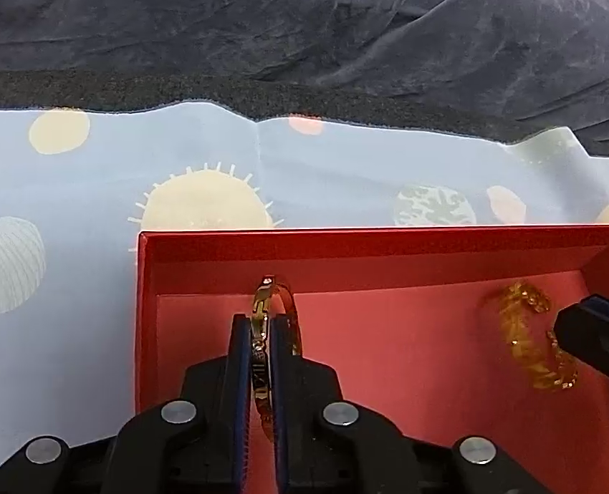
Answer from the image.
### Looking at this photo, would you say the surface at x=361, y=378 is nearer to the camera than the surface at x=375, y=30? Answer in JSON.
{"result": true}

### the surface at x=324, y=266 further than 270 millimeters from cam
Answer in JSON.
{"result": false}

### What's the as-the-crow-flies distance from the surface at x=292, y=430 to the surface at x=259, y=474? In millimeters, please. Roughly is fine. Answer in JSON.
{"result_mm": 82}

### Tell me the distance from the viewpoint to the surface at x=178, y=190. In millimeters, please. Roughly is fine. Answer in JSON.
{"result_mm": 194}

